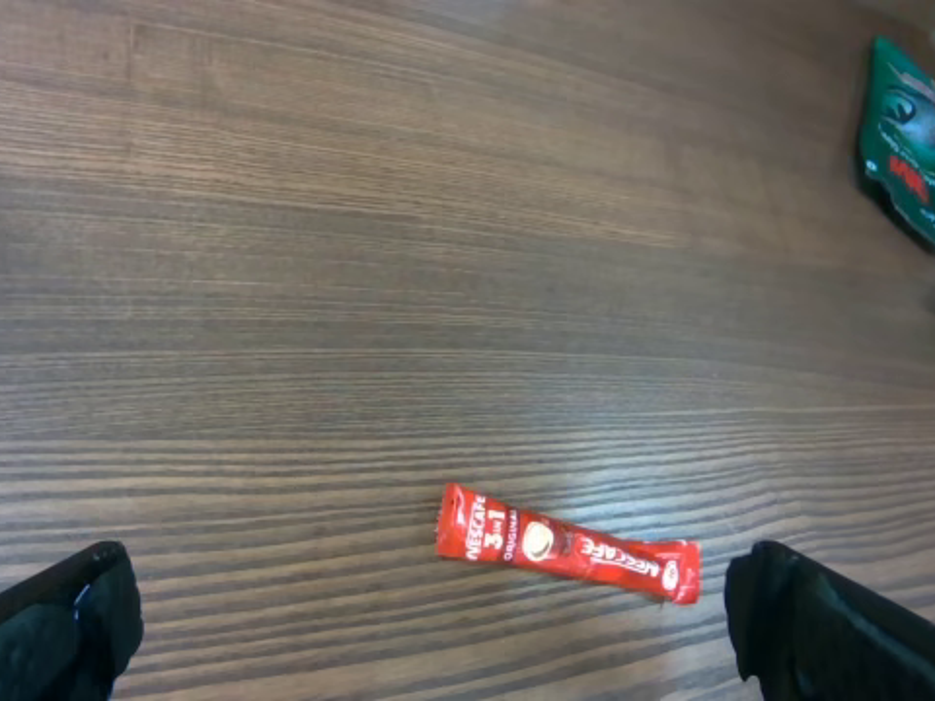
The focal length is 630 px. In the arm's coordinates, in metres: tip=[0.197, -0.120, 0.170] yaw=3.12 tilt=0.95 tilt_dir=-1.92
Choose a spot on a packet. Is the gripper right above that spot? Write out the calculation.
Packet: pixel (491, 532)
Going straight down, the gripper lands at: (249, 607)
Gap right in the picture ≈ 0.103 m
Gap up in the picture ≈ 0.035 m
Picture right, in the arm's axes = (cos(yaw), sin(yaw)) = (cos(3.12), sin(3.12)) = (-1.000, 0.022)
Picture up, in the arm's axes = (-sin(yaw), cos(yaw)) = (-0.022, -1.000)
Move = gap right * picture right + gap up * picture up = 0.103 * (-1.000, 0.022) + 0.035 * (-0.022, -1.000) = (-0.104, -0.033) m
Target = tip + move = (0.197, -0.120) + (-0.104, -0.033) = (0.093, -0.153) m
Distance to move = sqrt((-0.104)^2 + (-0.033)^2) = 0.109 m
Lined up (within 0.02 m)? 0.109 >= 0.02, so no
